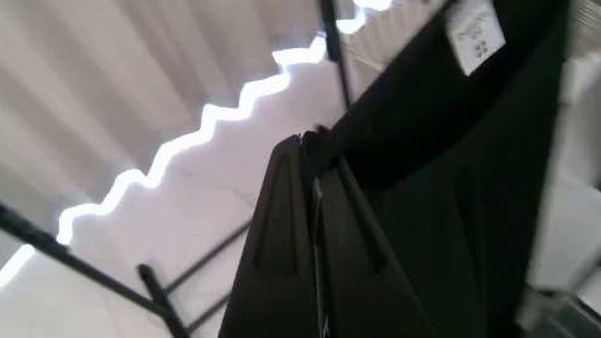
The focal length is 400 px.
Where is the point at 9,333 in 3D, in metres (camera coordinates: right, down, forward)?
(-0.886, 0.503, 1.159)

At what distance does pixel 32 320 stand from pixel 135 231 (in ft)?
1.294

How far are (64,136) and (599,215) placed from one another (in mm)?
1517

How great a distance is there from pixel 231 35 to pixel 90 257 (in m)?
0.879

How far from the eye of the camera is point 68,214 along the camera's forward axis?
1379 mm

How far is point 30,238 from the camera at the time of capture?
2.153ft

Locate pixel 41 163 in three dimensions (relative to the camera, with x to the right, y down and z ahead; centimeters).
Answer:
(-82.7, -1.8, 121.6)

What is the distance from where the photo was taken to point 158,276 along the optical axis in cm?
119.1

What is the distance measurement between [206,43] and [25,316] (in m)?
1.038

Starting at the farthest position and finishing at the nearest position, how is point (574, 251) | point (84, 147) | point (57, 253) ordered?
point (84, 147) > point (574, 251) > point (57, 253)

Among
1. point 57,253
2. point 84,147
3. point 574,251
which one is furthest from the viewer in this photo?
point 84,147

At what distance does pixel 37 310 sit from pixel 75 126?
0.584m

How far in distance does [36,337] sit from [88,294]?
0.183m

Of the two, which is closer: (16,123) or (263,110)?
(16,123)

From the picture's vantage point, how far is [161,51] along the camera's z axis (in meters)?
1.230

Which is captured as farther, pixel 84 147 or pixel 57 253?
pixel 84 147

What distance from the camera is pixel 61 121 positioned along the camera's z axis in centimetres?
117.7

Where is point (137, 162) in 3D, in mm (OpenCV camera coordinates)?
(-598, -25, 1432)

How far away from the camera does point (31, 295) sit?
1.220 meters

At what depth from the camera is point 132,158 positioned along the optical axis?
141.4 cm

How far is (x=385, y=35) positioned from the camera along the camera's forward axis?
1.032 meters

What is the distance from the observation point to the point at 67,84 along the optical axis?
1.117m

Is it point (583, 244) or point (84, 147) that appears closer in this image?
point (583, 244)
